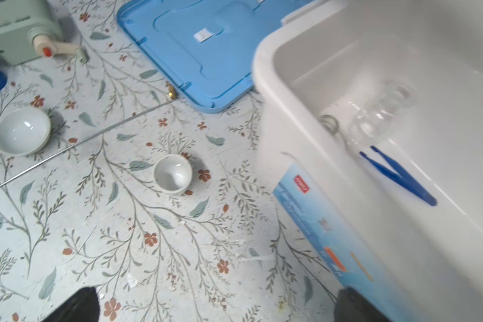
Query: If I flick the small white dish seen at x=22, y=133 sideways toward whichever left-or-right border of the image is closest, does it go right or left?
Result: left
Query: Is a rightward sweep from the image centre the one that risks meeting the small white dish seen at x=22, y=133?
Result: no
